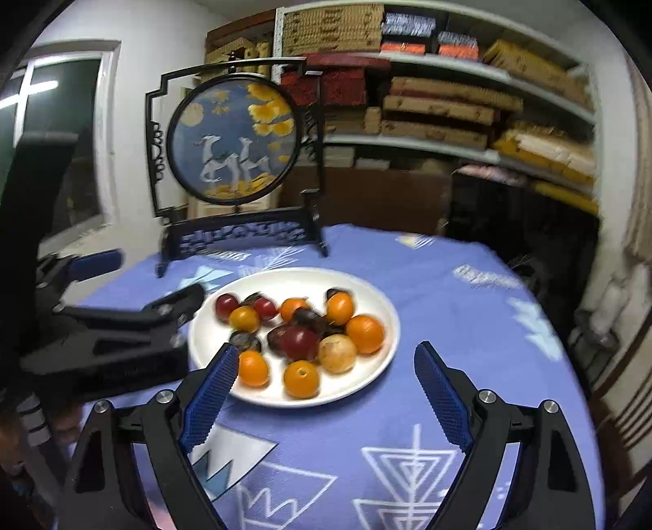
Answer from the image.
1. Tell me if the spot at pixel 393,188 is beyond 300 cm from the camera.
no
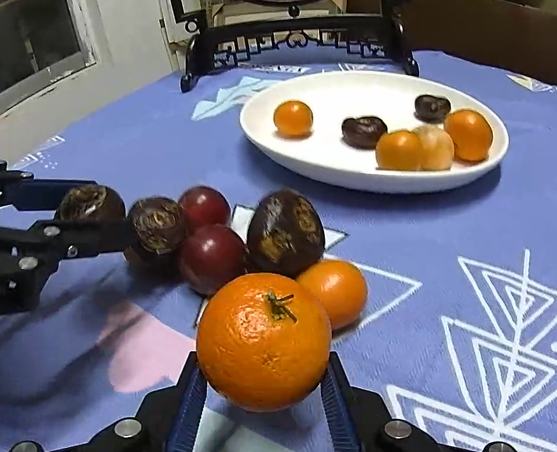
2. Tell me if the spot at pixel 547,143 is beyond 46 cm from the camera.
no
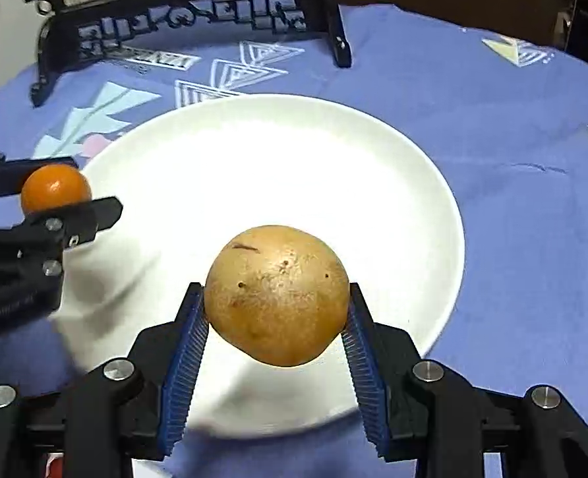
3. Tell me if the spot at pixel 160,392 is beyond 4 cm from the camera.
yes
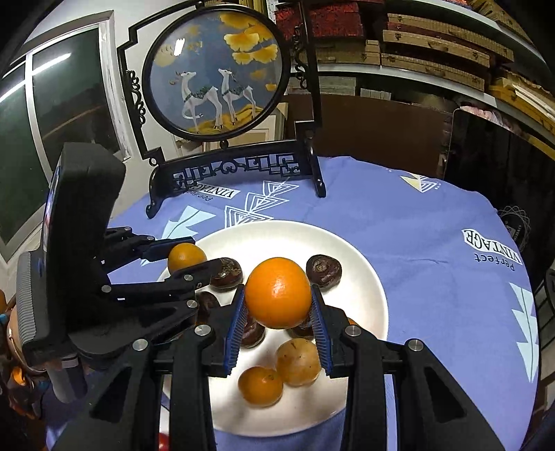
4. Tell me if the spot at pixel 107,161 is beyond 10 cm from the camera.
no
